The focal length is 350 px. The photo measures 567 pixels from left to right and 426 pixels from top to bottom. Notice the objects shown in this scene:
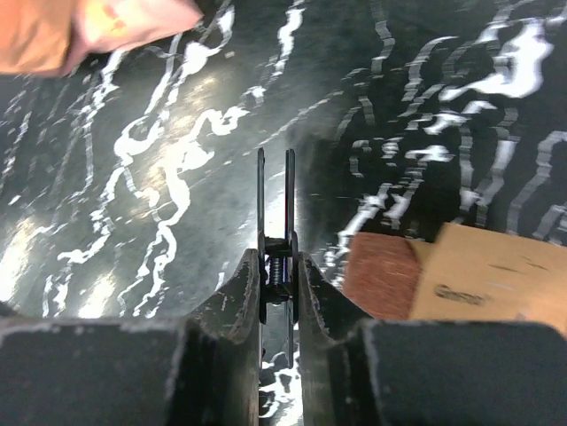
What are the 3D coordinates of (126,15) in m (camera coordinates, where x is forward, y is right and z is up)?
(0.190, -0.089, 0.112)

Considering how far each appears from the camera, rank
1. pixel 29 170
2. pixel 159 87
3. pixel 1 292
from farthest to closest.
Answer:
pixel 1 292 → pixel 29 170 → pixel 159 87

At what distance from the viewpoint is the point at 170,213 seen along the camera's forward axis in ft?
0.808

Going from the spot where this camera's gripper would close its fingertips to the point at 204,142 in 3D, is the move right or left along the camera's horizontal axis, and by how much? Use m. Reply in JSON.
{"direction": "left", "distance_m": 0.053}

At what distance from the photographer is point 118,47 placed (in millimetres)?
213

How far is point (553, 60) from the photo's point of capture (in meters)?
0.188

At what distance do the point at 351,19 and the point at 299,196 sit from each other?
10.9cm

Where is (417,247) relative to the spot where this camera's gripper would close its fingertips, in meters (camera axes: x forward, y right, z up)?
(0.044, 0.075, 0.002)

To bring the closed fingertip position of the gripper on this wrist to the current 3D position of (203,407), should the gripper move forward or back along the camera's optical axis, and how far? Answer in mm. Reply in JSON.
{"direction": "back", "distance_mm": 103}

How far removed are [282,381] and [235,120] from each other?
19.7cm

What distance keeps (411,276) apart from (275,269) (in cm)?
7.7

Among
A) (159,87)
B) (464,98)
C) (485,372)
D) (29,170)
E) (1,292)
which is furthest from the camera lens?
(1,292)

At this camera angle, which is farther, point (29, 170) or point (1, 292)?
point (1, 292)

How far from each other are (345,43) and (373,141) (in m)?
0.060

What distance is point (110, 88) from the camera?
23.0 centimetres

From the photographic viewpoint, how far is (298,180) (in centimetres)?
22.6

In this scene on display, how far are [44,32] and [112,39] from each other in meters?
0.036

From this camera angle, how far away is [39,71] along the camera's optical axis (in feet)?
0.618

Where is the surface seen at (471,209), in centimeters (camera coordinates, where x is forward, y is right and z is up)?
(21.4, 11.5, 0.4)

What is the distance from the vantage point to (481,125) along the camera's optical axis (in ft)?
0.660

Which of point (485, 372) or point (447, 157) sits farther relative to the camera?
point (447, 157)

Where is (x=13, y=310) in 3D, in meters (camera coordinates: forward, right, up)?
(0.294, -0.234, -0.080)

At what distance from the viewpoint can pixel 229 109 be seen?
0.222 m

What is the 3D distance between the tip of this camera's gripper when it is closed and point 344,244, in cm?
9.2

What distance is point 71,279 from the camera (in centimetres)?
27.5

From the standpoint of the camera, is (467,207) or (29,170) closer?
(467,207)

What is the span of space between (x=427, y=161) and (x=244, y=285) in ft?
0.508
